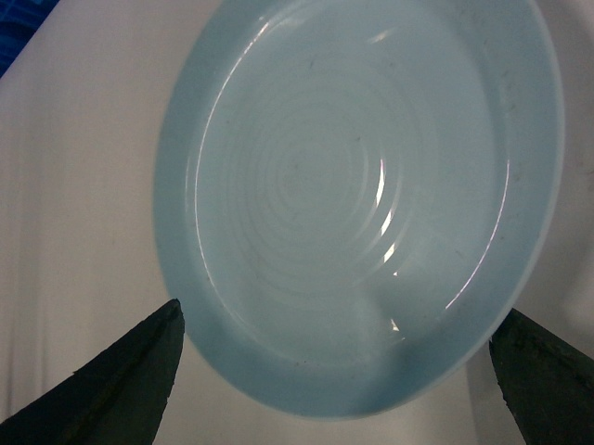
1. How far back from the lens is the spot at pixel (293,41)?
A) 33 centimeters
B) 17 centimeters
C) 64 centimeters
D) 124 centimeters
B
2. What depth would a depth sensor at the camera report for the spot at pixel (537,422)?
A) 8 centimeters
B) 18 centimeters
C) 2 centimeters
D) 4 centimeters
A
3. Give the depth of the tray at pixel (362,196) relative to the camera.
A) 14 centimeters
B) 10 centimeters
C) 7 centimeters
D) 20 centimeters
A
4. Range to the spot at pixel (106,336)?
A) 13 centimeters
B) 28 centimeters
B
